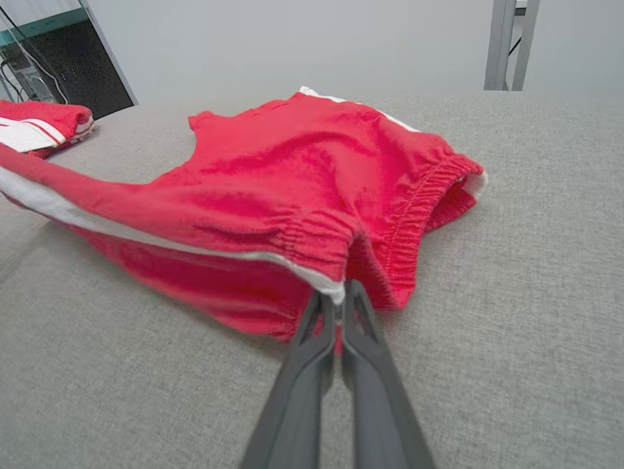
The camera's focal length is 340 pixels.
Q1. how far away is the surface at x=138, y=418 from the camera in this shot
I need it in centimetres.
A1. Maybe 15.9 cm.

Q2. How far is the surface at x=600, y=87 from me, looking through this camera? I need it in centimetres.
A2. About 53.9 cm.

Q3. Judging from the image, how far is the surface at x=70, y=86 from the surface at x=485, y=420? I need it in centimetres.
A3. Best guess: 182.6 cm.

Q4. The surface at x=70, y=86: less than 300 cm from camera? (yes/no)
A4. yes

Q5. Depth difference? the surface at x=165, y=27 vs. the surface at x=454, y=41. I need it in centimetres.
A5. Approximately 24.9 cm.

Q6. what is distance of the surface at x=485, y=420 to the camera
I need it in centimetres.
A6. Roughly 12.0 cm from the viewpoint.

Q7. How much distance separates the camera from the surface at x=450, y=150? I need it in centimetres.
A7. It's 19.0 cm away.

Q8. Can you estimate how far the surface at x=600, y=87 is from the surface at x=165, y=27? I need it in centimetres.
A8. Just about 92.2 cm.

